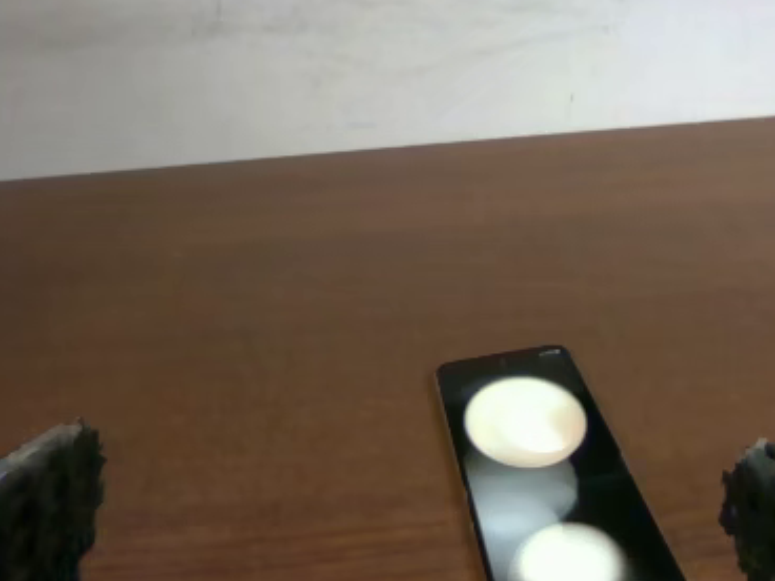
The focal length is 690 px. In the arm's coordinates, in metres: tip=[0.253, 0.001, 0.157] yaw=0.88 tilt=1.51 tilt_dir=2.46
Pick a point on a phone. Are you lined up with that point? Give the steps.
Phone: at (544, 506)
Going straight down, the gripper lands: below the picture
Offset right in the picture ≈ 0.032 m
Offset up in the picture ≈ 0.120 m
Picture right, in the arm's axes = (cos(yaw), sin(yaw)) = (cos(0.88), sin(0.88)) = (0.637, 0.771)
Picture up, in the arm's axes = (-sin(yaw), cos(yaw)) = (-0.771, 0.637)
Move = offset right × picture right + offset up × picture up = 0.032 × (0.637, 0.771) + 0.120 × (-0.771, 0.637) = (-0.072, 0.101) m
Goal = tip + move = (0.253, 0.001) + (-0.072, 0.101) = (0.181, 0.102) m
Length of the move = √((-0.072)² + 0.101²) = 0.124 m
Lined up (within 0.02 m)? 0.124 ≥ 0.02, so no
